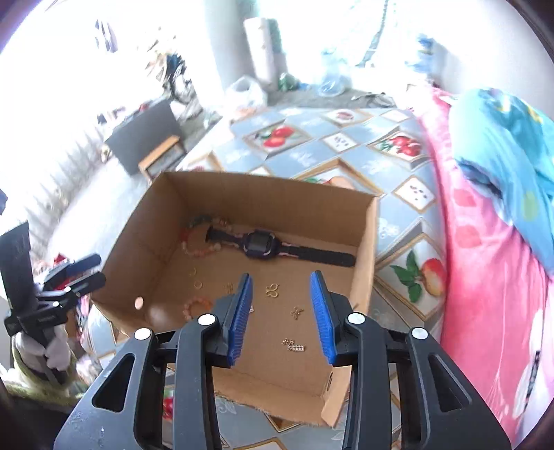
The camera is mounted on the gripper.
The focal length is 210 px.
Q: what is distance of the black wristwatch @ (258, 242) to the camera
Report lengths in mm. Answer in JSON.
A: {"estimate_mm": 294}
